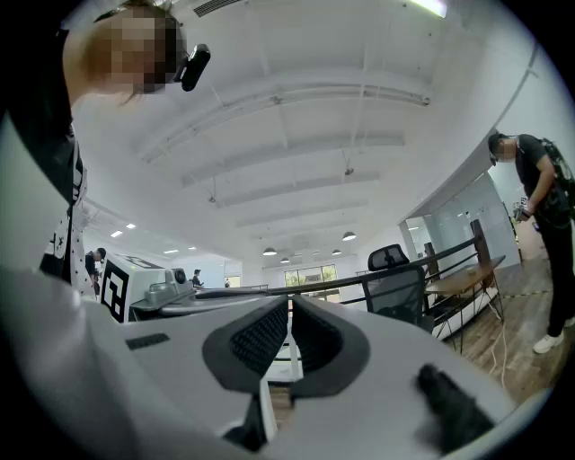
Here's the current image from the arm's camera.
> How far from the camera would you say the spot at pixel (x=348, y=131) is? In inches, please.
91.2 inches
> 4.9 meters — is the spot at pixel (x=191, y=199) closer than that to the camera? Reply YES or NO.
YES
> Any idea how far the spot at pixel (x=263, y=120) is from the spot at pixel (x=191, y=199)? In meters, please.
2.995 meters
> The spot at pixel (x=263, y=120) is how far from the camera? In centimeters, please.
198.2 centimeters
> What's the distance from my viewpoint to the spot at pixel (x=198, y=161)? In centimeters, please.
245.6 centimeters
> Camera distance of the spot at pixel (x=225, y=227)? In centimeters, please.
500.5 centimeters
